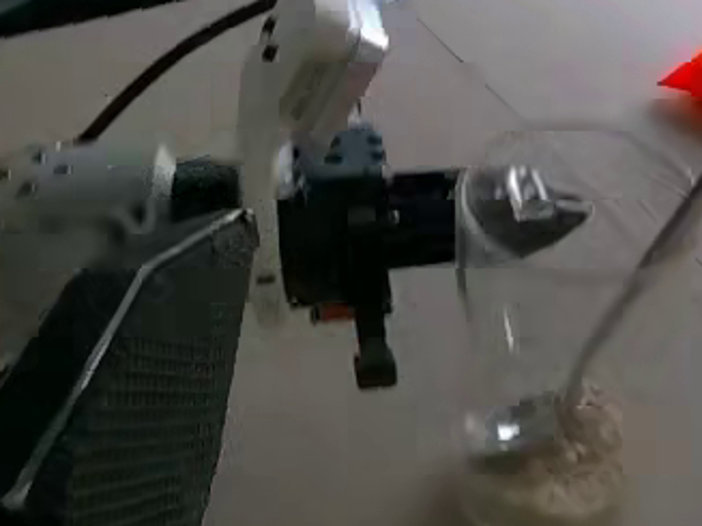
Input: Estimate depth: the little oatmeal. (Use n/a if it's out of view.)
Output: 28.0 centimetres or so.
